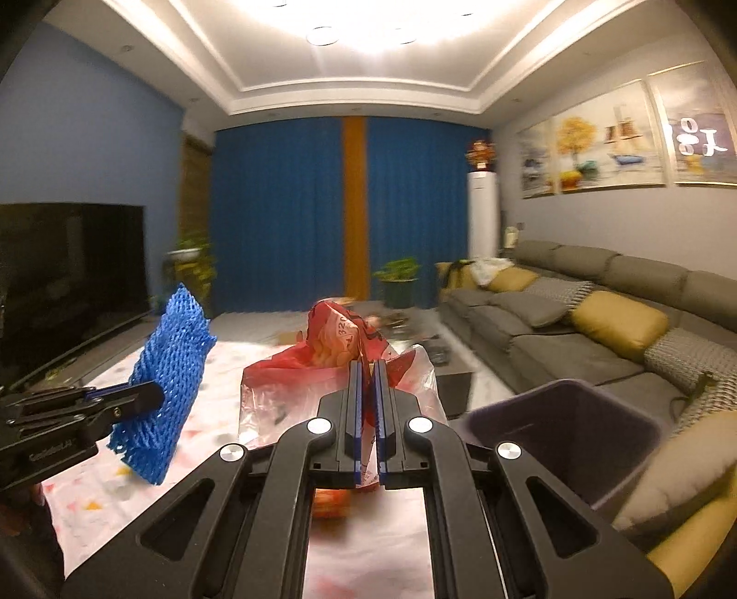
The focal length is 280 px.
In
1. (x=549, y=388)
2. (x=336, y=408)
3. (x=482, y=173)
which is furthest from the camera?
(x=482, y=173)

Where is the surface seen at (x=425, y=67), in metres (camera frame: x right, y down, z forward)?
(0.591, -2.360, 2.109)

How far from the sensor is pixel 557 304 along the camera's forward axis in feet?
5.157

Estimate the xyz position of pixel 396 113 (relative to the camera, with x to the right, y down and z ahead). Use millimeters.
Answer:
(357, -2268, 2892)

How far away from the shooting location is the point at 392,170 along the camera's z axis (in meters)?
3.152

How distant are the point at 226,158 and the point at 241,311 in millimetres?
1953

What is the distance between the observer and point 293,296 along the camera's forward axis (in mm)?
3351

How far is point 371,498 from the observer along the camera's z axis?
26.9 centimetres

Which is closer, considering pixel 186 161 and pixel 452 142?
pixel 186 161

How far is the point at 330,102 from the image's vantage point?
256.8 cm

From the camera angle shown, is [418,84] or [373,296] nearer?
[418,84]

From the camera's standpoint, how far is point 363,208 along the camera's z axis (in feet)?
10.573

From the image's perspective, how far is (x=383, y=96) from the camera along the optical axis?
2.583m

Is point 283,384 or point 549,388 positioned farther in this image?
point 549,388

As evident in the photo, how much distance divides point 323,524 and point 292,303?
3254 mm

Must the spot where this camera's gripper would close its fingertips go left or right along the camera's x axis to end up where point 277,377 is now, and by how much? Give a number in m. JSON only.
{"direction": "left", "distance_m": 0.054}

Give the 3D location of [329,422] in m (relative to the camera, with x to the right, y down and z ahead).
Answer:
(-0.012, 0.037, 0.082)

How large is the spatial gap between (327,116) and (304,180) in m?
0.891

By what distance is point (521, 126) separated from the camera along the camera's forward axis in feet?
7.900

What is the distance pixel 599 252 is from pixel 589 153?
851mm

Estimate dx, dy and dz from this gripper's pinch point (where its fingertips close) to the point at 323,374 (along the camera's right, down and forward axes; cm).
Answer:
(-2.4, 0.2, 1.7)

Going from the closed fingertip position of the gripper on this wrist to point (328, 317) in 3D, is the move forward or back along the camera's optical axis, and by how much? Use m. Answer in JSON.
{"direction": "forward", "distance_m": 0.020}

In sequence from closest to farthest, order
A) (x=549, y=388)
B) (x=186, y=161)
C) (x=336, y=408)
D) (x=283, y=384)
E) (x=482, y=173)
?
(x=336, y=408), (x=283, y=384), (x=549, y=388), (x=186, y=161), (x=482, y=173)

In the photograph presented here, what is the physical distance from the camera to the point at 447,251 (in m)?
3.396

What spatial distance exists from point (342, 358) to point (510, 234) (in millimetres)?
3452

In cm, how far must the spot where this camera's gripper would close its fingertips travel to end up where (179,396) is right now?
12.8

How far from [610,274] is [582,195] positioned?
82.2cm
